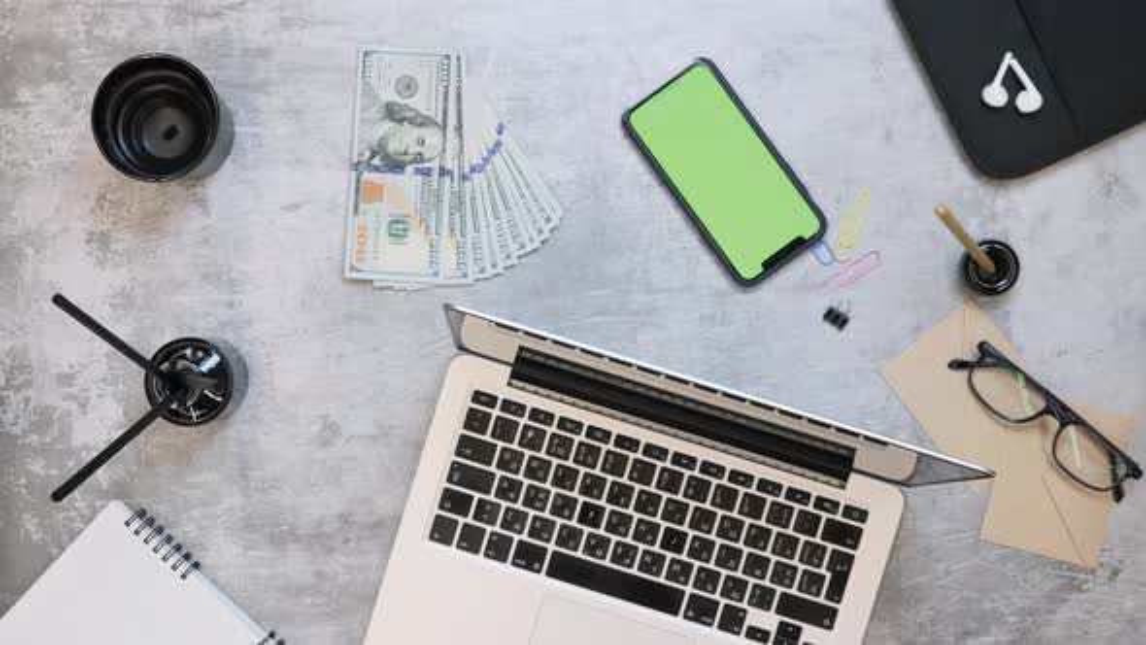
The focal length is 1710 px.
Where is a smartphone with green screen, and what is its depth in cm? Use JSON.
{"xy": [725, 171], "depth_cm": 112.1}
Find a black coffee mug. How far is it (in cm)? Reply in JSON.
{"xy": [160, 119], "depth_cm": 111.7}
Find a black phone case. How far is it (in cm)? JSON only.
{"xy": [694, 216], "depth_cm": 112.1}
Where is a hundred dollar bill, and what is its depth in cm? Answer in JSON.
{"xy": [399, 166], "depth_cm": 112.8}
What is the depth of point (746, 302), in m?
1.120
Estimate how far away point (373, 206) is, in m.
1.127
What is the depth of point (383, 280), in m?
1.124
